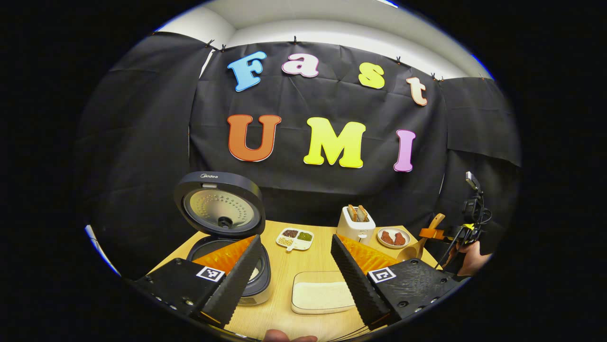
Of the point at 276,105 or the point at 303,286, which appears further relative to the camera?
the point at 276,105

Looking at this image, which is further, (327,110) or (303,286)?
(327,110)

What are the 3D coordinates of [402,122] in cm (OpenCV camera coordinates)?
(61.9, -35.5, 73.9)

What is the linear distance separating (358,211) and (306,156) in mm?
426

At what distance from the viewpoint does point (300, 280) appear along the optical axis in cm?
37.7

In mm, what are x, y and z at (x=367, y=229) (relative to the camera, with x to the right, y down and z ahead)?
(245, 238, 493)

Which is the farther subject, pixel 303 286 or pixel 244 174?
pixel 244 174

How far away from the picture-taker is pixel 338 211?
85.9cm

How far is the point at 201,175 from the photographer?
24.6 centimetres

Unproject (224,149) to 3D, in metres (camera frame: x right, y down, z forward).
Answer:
(-0.457, -0.156, 0.793)

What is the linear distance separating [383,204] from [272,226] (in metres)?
0.653

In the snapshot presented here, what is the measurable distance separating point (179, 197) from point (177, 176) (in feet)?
2.033

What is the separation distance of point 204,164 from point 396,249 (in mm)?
1187

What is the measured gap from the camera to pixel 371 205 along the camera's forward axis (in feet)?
2.673

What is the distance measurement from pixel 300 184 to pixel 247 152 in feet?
1.203

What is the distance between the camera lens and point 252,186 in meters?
0.291

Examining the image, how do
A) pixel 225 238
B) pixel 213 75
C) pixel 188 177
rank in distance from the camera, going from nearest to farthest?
1. pixel 188 177
2. pixel 225 238
3. pixel 213 75

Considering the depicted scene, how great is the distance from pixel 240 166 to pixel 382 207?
0.885 metres

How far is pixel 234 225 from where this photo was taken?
358 millimetres

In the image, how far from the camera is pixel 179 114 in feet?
1.951

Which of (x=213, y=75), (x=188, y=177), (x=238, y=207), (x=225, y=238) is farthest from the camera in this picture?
(x=213, y=75)

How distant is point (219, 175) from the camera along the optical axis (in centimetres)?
25.6

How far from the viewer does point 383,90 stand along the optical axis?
0.722 meters
